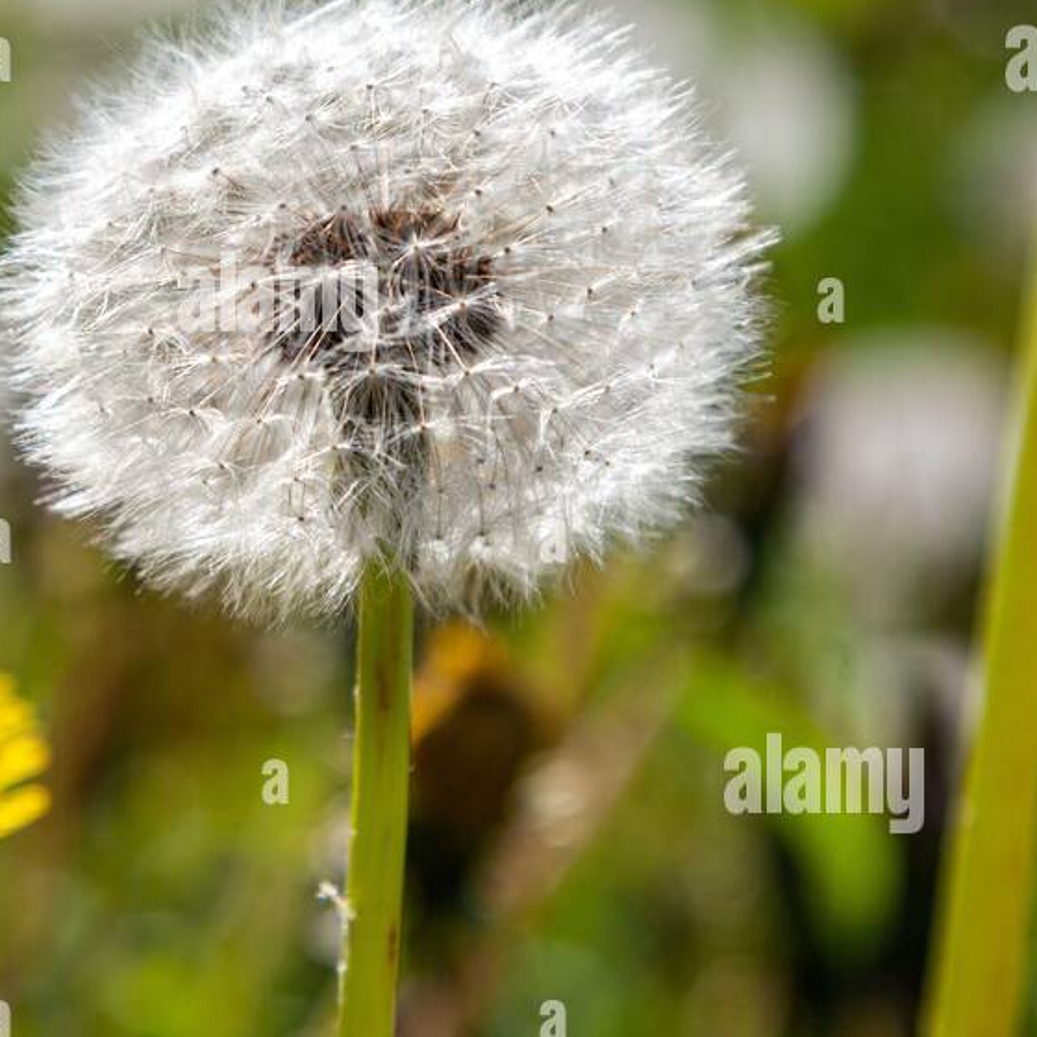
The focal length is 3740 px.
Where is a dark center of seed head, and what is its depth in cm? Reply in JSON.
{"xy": [384, 295], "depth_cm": 22.7}
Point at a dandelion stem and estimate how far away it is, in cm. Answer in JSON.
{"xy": [376, 839], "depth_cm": 20.8}
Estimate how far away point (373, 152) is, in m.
0.23
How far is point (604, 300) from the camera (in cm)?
23.1
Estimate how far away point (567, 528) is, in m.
0.23
